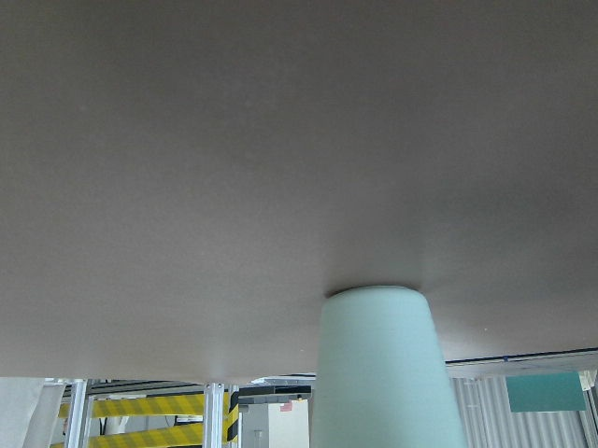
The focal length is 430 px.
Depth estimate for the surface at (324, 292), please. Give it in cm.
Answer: I'd estimate 23.7 centimeters.
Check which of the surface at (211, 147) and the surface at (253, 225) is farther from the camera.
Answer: The surface at (253, 225) is the more distant one.
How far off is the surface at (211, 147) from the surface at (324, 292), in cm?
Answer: 15.0 centimeters
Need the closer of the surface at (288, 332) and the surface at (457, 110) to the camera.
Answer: It looks like the surface at (457, 110) is nearer.
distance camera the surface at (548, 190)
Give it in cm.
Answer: The depth is 12.9 centimeters.
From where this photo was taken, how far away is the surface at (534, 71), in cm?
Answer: The surface at (534, 71) sits about 8.1 centimeters away.
